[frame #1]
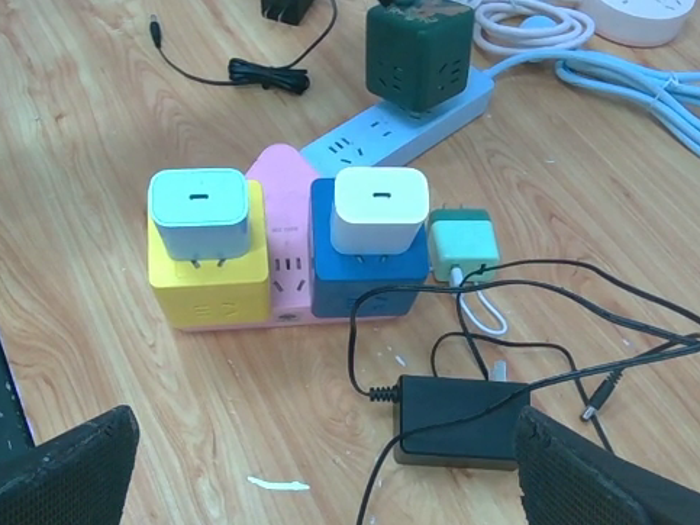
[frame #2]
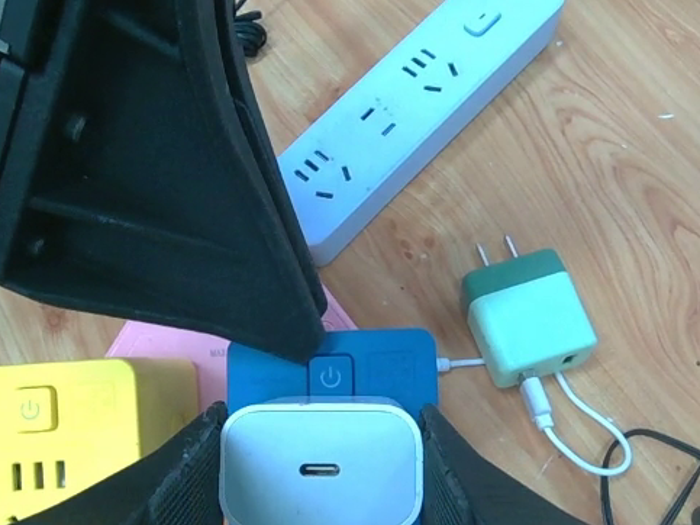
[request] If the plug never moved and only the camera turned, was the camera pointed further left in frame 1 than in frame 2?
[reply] No.
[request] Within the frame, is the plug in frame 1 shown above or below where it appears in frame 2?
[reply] Above.
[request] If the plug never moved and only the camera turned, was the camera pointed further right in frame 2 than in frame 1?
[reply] No.
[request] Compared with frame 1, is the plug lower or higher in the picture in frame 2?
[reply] Lower.
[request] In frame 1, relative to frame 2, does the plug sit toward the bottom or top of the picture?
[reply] Top.
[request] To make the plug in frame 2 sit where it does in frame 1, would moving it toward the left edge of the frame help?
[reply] Yes.
